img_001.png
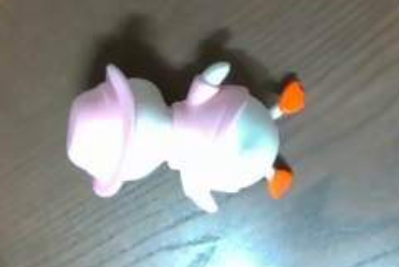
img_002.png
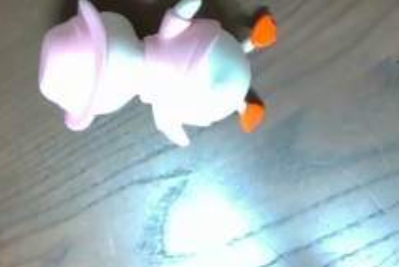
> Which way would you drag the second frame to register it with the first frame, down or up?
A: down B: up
A
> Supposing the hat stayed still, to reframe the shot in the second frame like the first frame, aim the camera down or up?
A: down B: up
B
